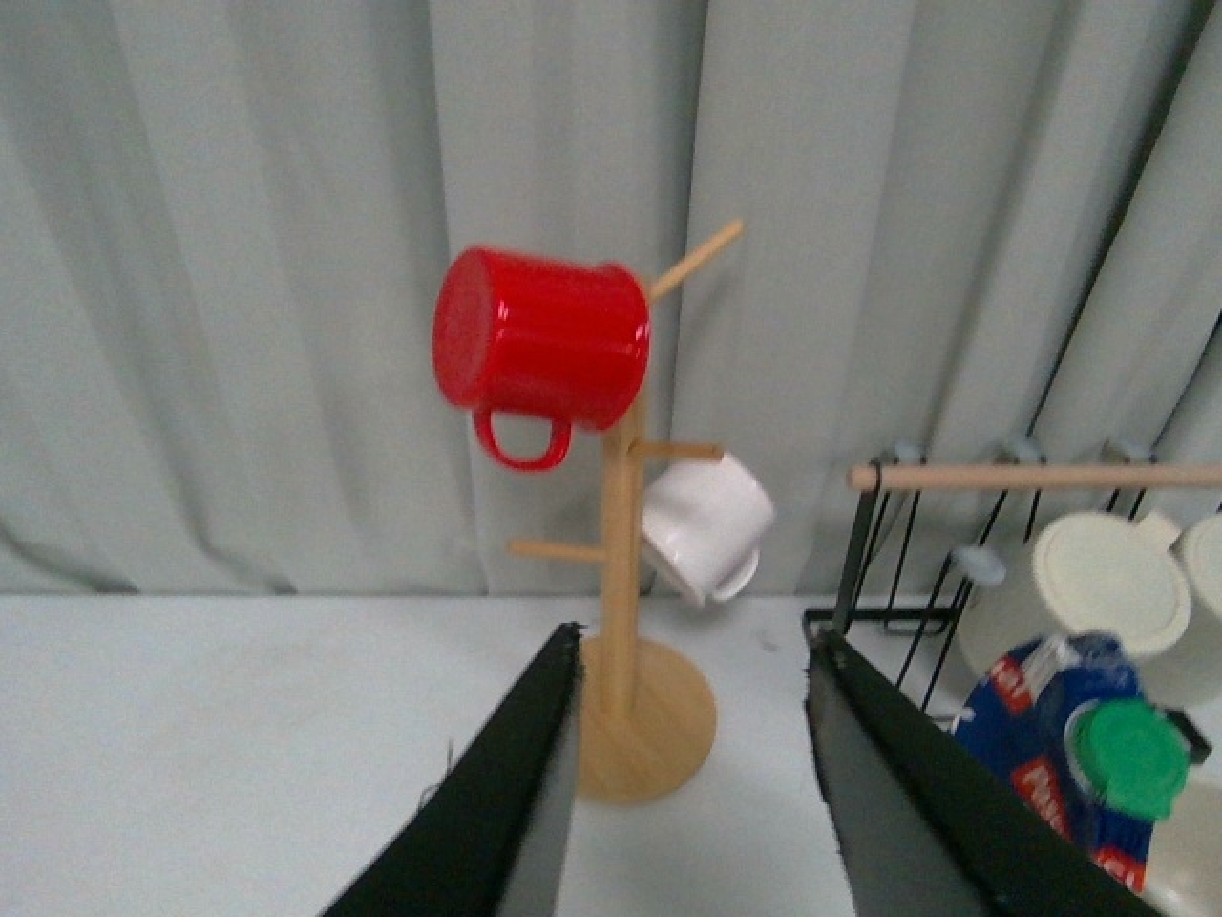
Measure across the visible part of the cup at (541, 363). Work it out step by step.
True size ≈ 8.9 cm
Edge pixels: (432, 349), (642, 377)
Size in pixels = √((642 − 432)² + (377 − 349)²) = 212 px
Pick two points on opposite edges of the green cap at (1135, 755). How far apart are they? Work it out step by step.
True size ≈ 3.1 cm
Edge pixels: (1099, 792), (1168, 723)
Size in pixels = √((1168 − 1099)² + (792 − 723)²) = 98 px
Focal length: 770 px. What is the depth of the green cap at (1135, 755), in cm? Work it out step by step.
Distance from the camera = focal length × true size ÷ size in pixels = 770 × 3.1 ÷ 98 = 24.4 cm
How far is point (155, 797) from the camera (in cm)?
44.0
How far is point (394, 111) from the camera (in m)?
0.36
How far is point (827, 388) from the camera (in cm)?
44.7
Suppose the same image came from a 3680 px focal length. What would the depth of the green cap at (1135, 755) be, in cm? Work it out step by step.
Distance from the camera = focal length × true size ÷ size in pixels = 3680 × 3.1 ÷ 98 = 116.4 cm
